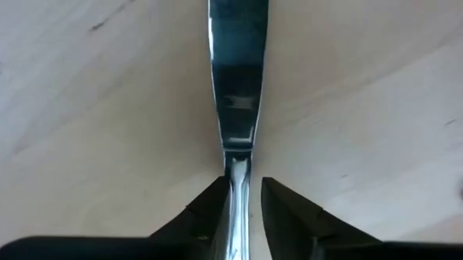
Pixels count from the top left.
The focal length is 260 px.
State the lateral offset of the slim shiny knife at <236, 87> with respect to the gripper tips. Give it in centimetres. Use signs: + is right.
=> -0.2
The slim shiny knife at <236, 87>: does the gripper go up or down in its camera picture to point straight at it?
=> up
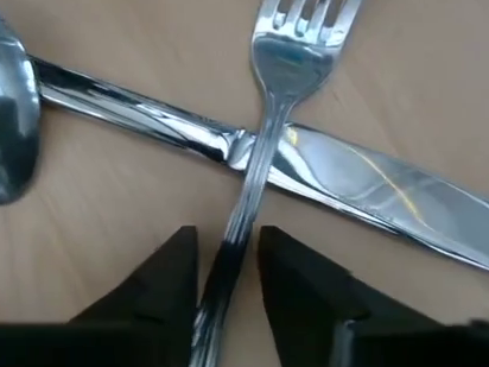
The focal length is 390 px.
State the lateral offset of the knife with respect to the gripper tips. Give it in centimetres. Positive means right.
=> +2.1
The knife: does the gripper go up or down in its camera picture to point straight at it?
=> up
